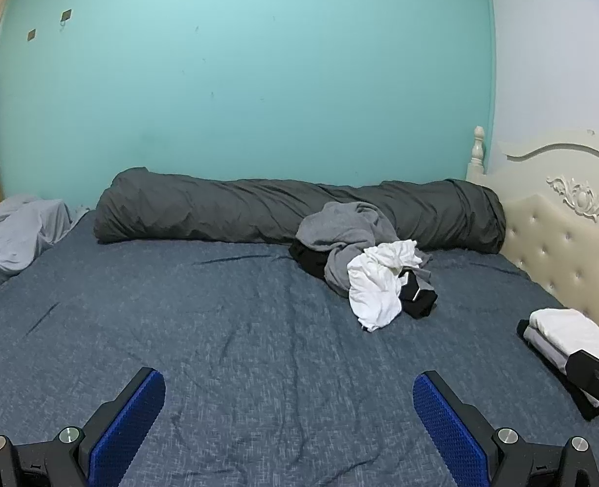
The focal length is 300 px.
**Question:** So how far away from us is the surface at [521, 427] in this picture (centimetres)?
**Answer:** 39.2 cm

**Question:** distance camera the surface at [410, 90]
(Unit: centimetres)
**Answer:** 124.2 cm

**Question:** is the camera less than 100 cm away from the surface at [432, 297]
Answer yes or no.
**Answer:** Yes

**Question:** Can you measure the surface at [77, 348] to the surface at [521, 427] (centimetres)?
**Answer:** 96.3 cm

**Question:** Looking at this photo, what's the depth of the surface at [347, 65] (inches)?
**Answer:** 47.0 in

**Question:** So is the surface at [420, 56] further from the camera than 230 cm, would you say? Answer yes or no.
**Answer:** No

